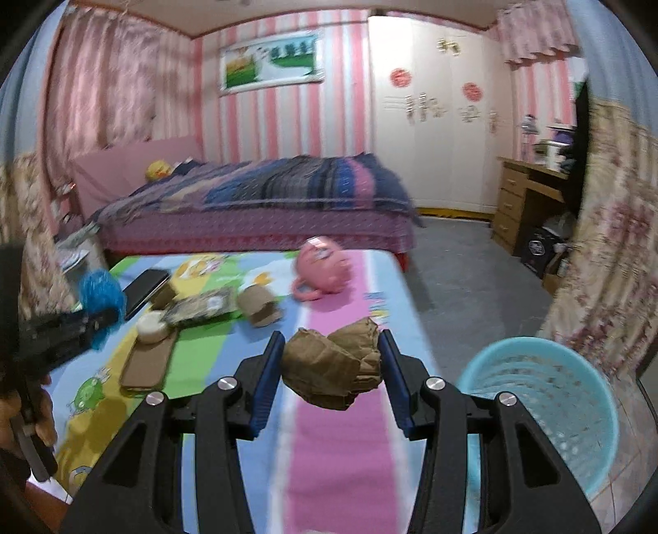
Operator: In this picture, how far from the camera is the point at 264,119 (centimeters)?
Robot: 263.1 cm
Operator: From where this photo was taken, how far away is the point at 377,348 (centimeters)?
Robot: 11.0 cm
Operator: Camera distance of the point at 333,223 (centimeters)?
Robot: 112.3 cm
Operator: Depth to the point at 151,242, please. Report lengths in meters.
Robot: 1.233 m
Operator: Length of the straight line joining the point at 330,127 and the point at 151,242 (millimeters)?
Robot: 2330 mm
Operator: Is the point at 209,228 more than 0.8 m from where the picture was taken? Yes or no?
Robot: Yes
